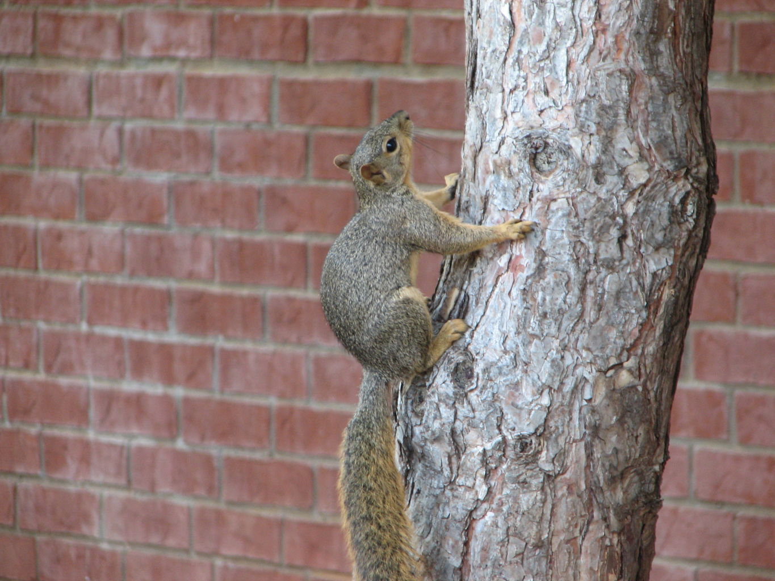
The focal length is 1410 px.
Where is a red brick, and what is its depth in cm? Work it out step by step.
Location: (358, 37)
Edges: (312, 36), (403, 38)
Span in the image = sqrt((403 - 312)^2 + (38 - 36)^2) = 91 px
True span ≈ 19.5 cm
Distance = focal length * true span / span in the image = 1410 * 19.5 / 91 = 302.1 cm
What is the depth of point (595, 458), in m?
2.159
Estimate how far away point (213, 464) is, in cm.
325.0
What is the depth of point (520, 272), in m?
2.184
